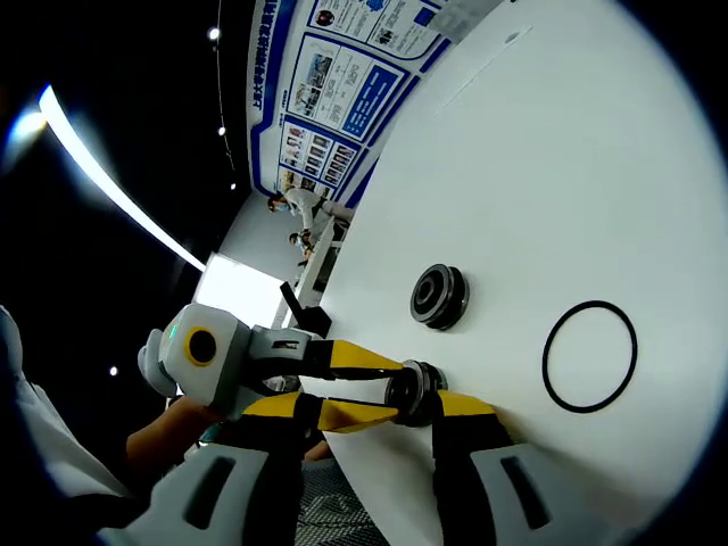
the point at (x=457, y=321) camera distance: 14.3 centimetres
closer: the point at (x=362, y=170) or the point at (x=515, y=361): the point at (x=515, y=361)
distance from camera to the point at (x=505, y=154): 15.1 centimetres
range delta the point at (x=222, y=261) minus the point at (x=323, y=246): 174.0 centimetres
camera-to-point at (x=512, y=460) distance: 4.6 centimetres
